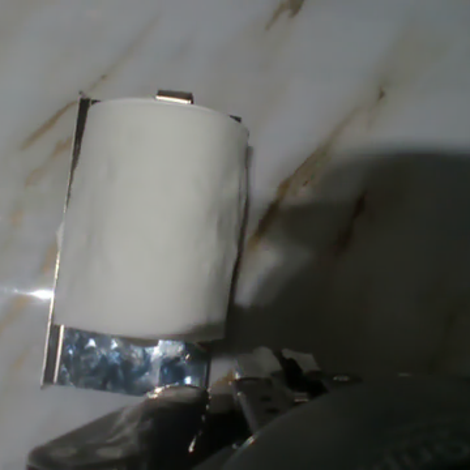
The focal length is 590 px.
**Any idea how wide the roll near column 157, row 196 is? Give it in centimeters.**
about 8.5 cm

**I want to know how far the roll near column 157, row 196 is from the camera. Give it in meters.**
about 0.263 m

